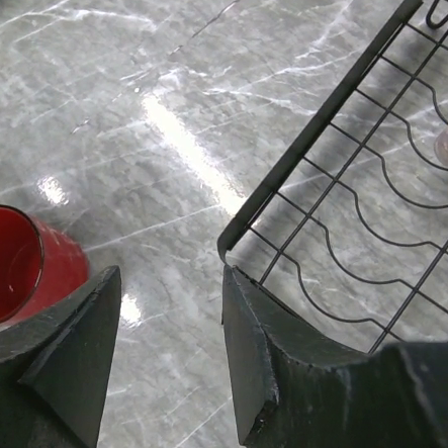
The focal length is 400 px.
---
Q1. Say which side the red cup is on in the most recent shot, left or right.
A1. Left.

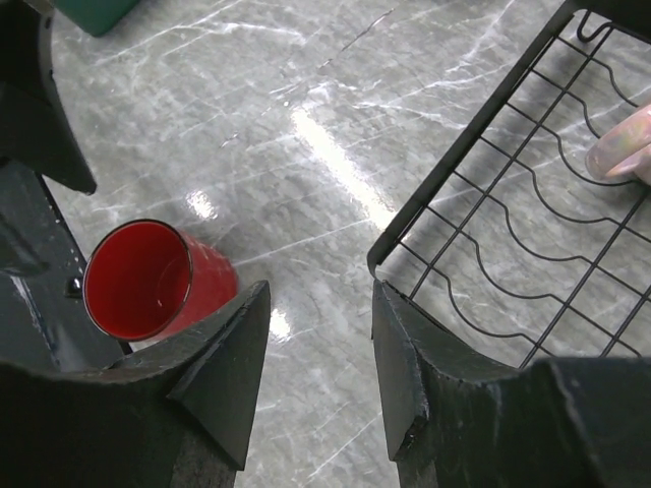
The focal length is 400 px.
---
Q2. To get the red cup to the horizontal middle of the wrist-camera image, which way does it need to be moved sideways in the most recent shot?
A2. Right.

